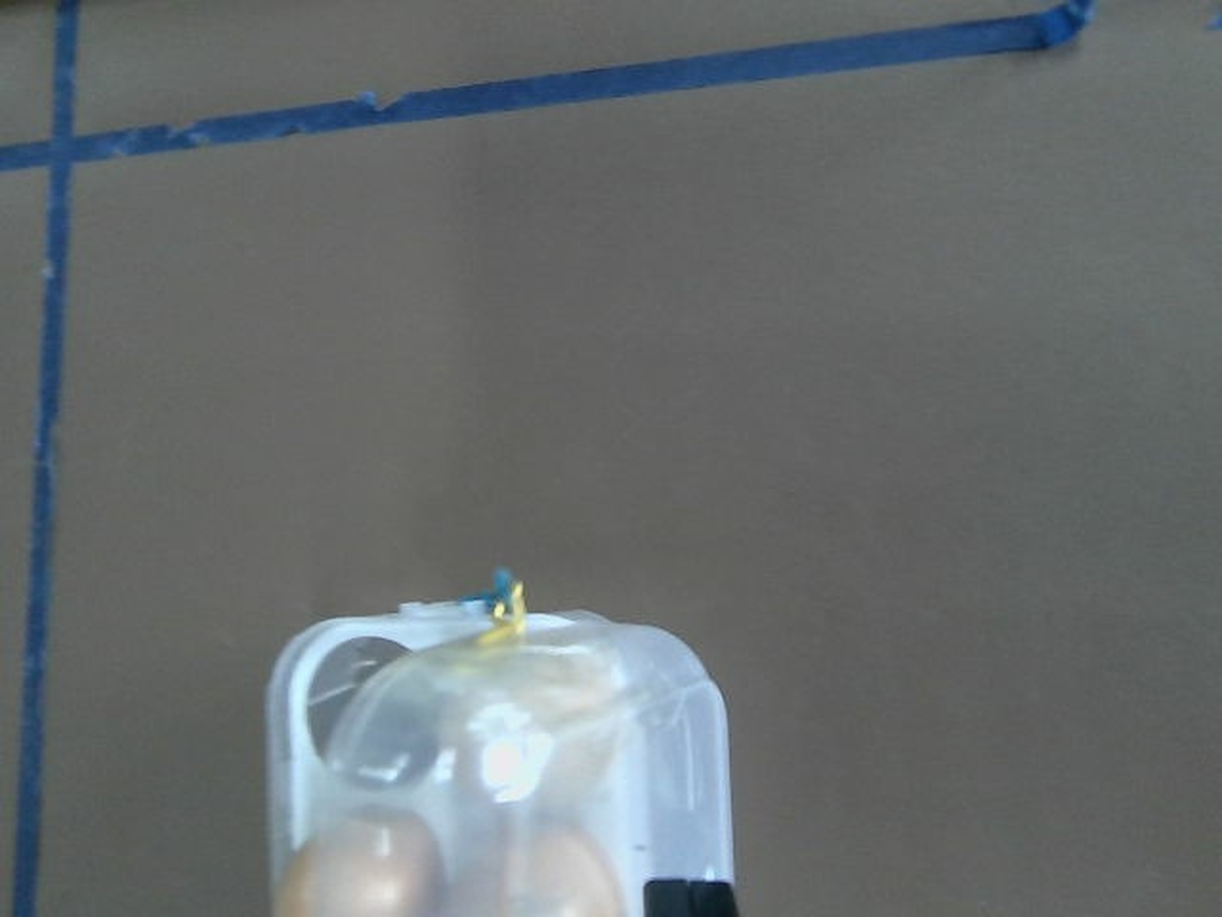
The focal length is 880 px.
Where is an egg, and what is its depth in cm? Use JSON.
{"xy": [371, 868], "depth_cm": 21.0}
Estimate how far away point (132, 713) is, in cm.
30.5
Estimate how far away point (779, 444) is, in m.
0.259
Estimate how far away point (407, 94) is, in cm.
29.6
